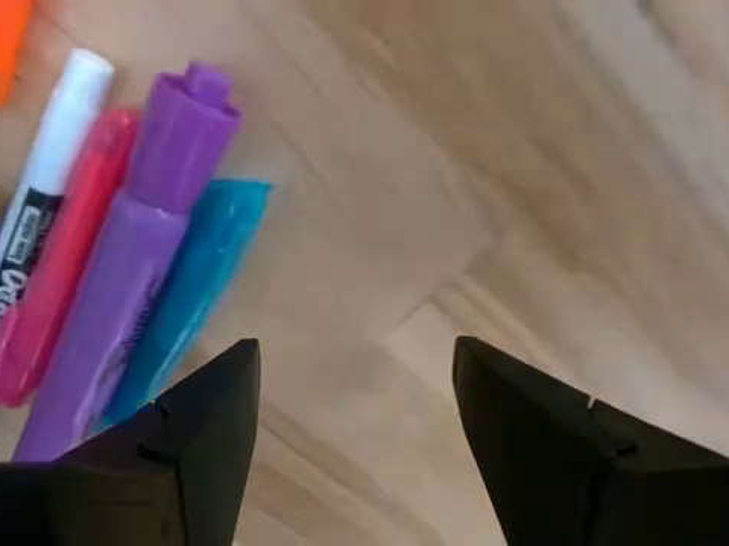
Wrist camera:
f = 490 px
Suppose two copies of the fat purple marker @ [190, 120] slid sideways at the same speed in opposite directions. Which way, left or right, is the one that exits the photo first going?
left

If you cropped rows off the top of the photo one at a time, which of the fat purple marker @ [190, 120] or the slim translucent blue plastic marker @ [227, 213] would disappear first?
the fat purple marker

